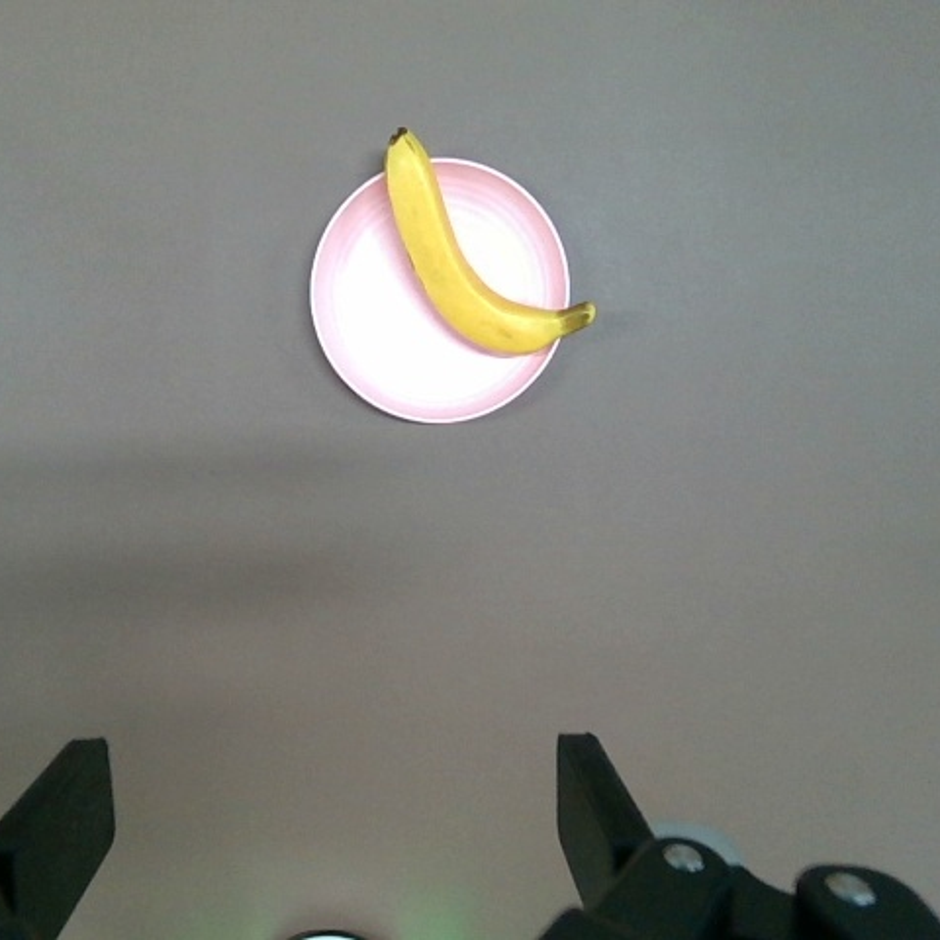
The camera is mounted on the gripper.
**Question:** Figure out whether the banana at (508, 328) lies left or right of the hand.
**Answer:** Right.

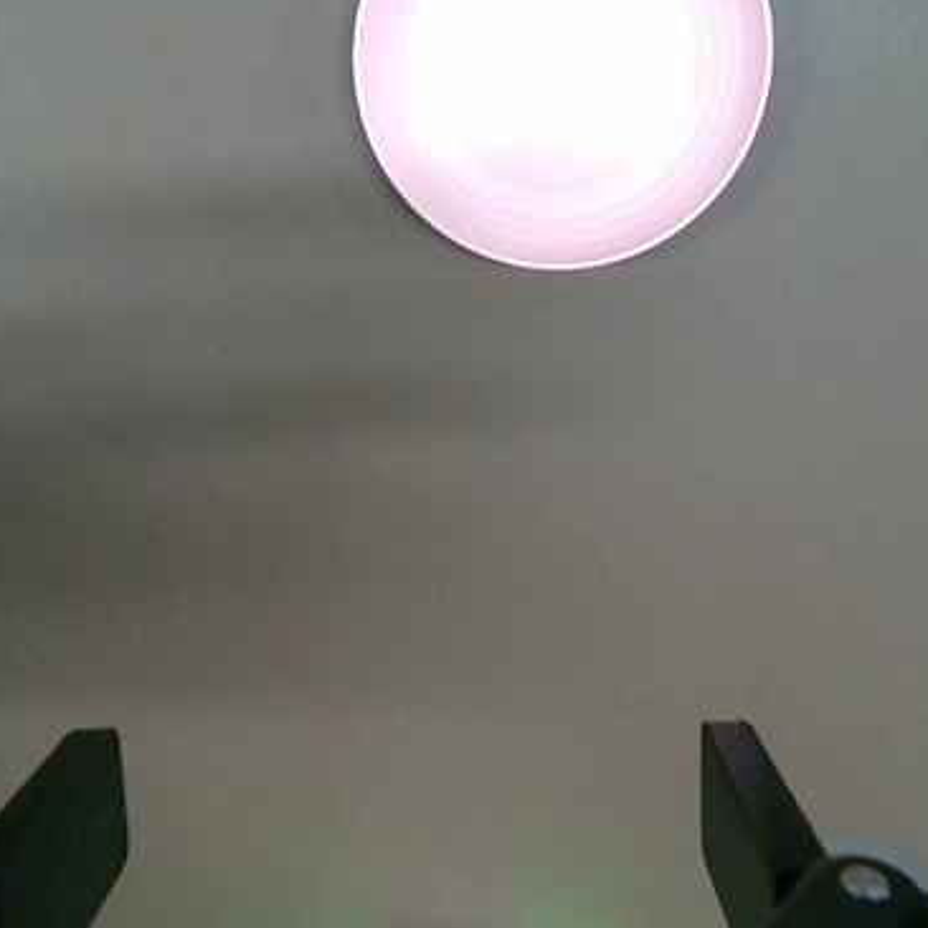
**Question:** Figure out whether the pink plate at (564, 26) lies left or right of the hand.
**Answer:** Right.

